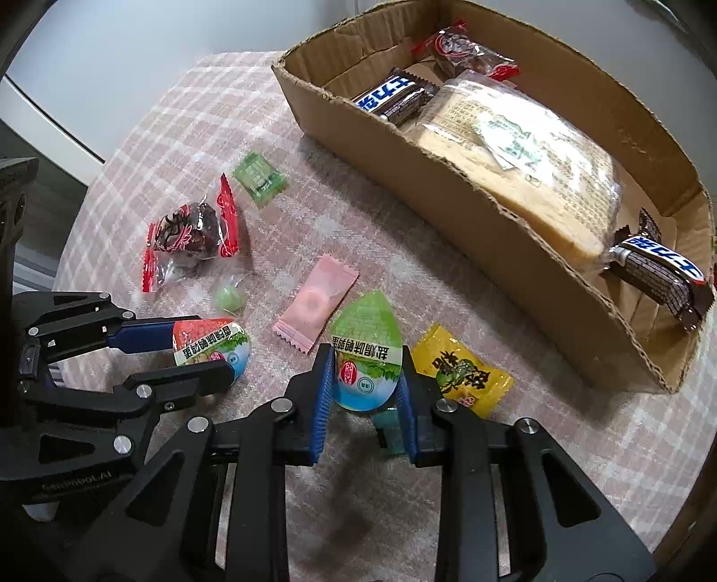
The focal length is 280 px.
The cardboard box at (448, 179) is at a depth of 8.5 cm.
From where the picture was taken, point (322, 330) is about 13.4 cm away.
Along the camera's viewing axis, point (422, 265) is 13.7 cm out.
